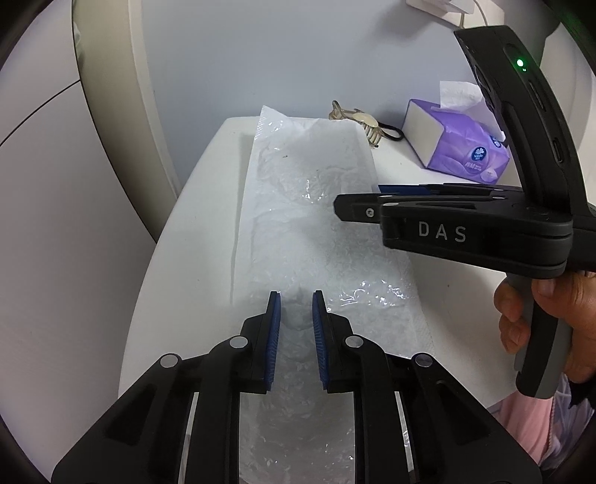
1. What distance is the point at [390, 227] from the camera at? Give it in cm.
Estimated at 10 cm.
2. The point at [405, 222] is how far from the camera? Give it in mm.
Approximately 94 mm.
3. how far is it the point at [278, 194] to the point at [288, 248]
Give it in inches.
That's roughly 2 in.
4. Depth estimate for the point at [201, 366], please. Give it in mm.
Roughly 68 mm from the viewpoint.
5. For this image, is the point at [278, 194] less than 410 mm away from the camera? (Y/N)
Y.
